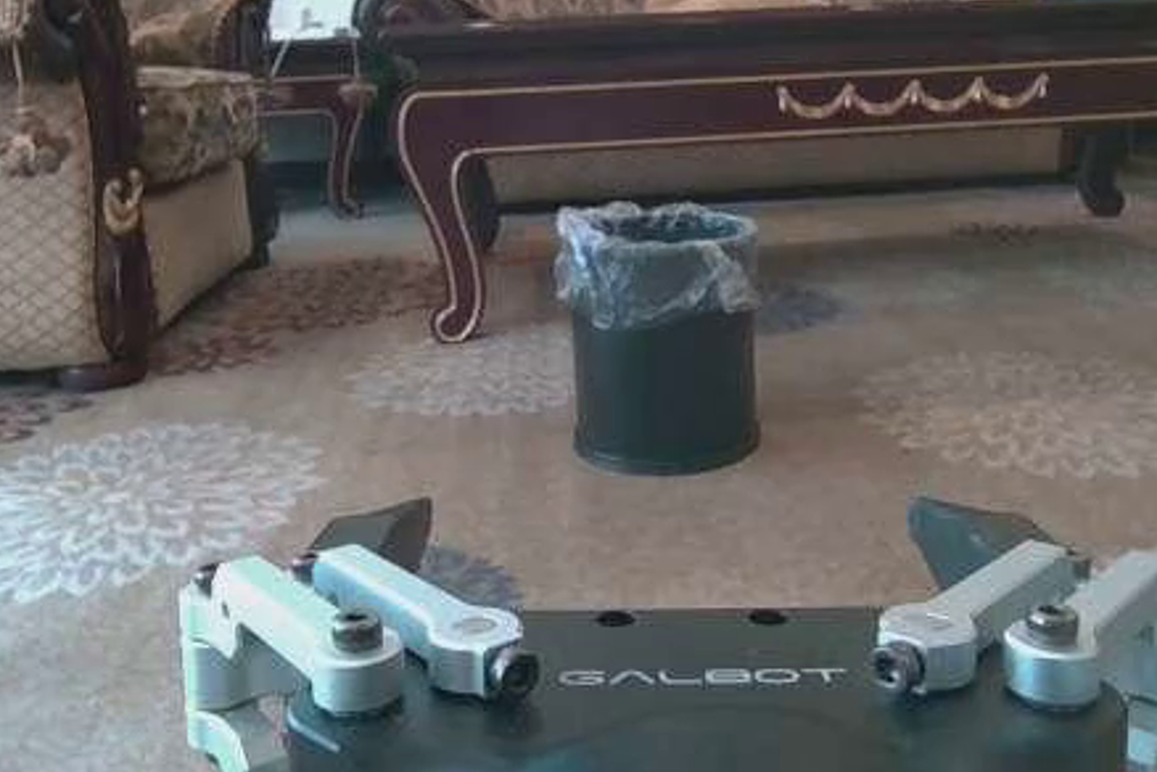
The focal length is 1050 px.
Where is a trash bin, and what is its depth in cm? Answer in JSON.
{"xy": [653, 281], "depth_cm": 111.6}
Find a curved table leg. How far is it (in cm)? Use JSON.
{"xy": [1094, 186], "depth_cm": 254.4}
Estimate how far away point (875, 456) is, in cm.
120.3
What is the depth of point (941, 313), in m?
1.776
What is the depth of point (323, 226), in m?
2.871
